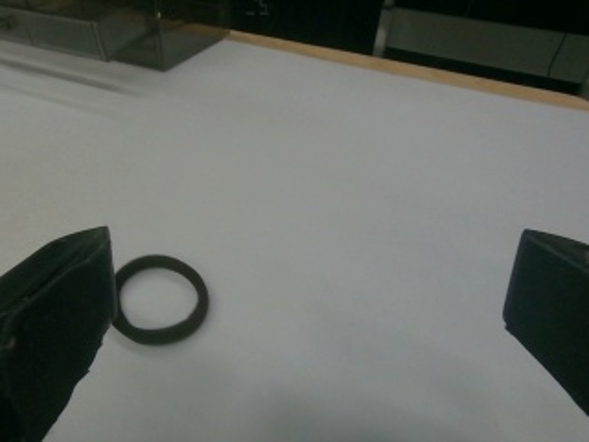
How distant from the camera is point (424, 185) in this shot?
27.7 cm

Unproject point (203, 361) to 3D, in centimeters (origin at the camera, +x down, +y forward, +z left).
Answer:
(5.9, 16.6, 3.9)

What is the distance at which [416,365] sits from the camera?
17.6 cm

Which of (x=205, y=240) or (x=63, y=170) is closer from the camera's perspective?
(x=205, y=240)

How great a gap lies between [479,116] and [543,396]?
258 mm

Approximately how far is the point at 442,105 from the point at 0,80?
0.404 meters

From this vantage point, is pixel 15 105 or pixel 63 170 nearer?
pixel 63 170

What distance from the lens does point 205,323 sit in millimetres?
180

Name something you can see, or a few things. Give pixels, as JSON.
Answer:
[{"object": "ring", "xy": [159, 299]}]

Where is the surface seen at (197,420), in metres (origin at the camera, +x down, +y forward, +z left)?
(0.076, 0.149, 0.037)

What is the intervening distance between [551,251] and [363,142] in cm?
24.3

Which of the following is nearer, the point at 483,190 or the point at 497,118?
the point at 483,190

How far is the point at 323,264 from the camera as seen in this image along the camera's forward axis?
214mm

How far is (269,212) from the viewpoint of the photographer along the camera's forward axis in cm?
24.1

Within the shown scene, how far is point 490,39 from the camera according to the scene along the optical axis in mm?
1382

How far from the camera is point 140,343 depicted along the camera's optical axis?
16.8cm

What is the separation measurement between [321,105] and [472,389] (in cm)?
25.4

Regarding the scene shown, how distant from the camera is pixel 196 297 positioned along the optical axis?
0.624ft
